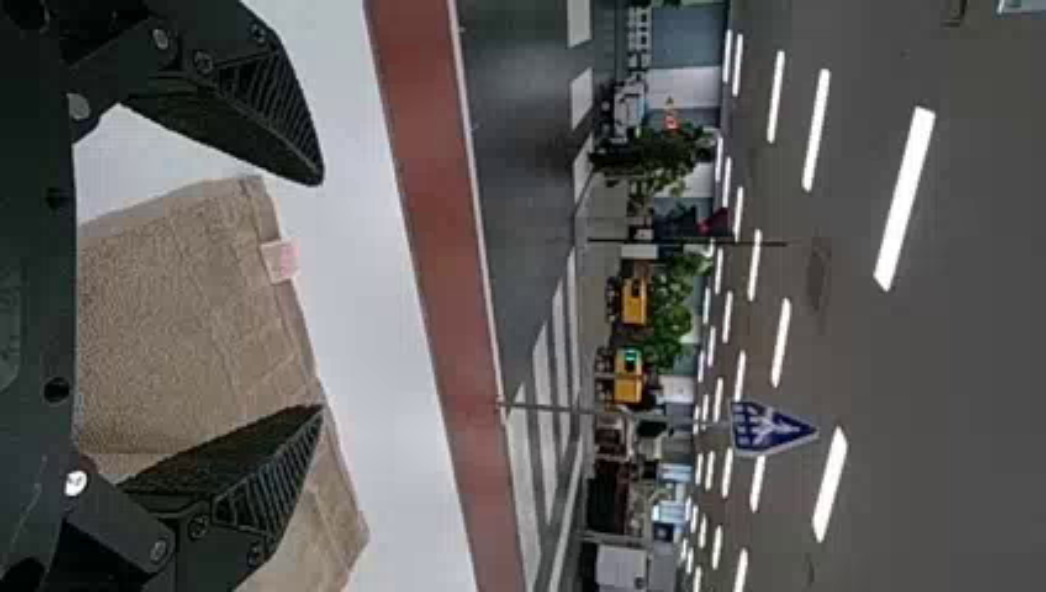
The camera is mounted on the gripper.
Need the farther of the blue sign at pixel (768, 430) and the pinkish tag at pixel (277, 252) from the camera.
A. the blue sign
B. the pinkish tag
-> A. the blue sign
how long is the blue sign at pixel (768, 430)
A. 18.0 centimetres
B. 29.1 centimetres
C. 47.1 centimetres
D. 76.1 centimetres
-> C. 47.1 centimetres
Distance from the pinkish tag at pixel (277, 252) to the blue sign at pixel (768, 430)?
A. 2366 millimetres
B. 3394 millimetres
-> B. 3394 millimetres
